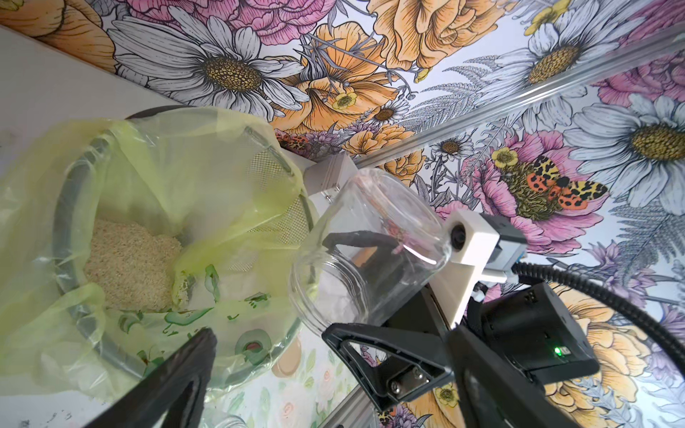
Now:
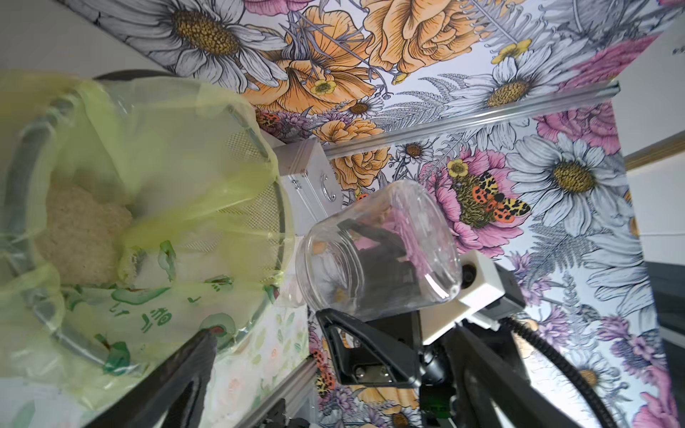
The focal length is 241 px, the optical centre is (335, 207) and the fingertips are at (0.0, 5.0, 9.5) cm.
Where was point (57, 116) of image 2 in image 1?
[95, 153]
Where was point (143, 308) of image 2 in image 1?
[189, 328]
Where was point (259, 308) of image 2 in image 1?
[295, 323]
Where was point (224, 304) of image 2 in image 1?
[261, 320]
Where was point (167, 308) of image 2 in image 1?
[209, 326]
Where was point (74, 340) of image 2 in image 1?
[112, 354]
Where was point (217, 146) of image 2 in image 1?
[244, 168]
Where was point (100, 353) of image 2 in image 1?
[138, 367]
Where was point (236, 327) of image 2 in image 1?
[272, 343]
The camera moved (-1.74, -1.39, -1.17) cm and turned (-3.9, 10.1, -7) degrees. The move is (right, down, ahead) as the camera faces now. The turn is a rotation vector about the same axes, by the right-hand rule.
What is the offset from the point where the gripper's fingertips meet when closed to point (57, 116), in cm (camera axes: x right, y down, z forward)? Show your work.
Match in image 1: (95, 153)
Lens distortion: small
Corrected for the turn = (95, 153) rotated by (3.9, -10.1, 7) degrees = (-5, 81)
Parallax in x = -5 − 57 = -62 px
Pixels from centre = -5 − 335 = -340 px
Depth = (focal length × move right − pixels from centre × move ahead) ÷ parallax = (241 × (-1.74) − (-340) × (-1.17)) ÷ (-62) = (-419.34 − 397.8) ÷ (-62) = -817.14 ÷ (-62) = 13.2 cm
Right of the camera ≈ -15.3 cm
Down from the camera ≈ -4.7 cm
From the fingertips = (right, down, depth) − fingertips = (-15.3, -4.7, 13.2) − (0.0, 5.0, 9.5) = (-15.3, -9.7, 3.7) cm
Would closing now pinch that exact spot? no
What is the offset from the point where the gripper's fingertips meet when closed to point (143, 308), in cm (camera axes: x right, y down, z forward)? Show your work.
Match in image 1: (189, 328)
Lens distortion: small
Corrected for the turn = (189, 328) rotated by (3.9, -10.1, 7) degrees = (114, 300)
Parallax in x = 114 − 143 = -29 px
Pixels from centre = 114 − 335 = -221 px
Depth = (focal length × move right − pixels from centre × move ahead) ÷ parallax = (241 × (-1.74) − (-221) × (-1.17)) ÷ (-29) = (-419.34 − 258.57) ÷ (-29) = -677.91 ÷ (-29) = 23.4 cm
Right of the camera ≈ -18.6 cm
Down from the camera ≈ 9.2 cm
From the fingertips = (right, down, depth) − fingertips = (-18.6, 9.2, 23.4) − (0.0, 5.0, 9.5) = (-18.6, 4.2, 13.9) cm
Would closing now pinch that exact spot? no
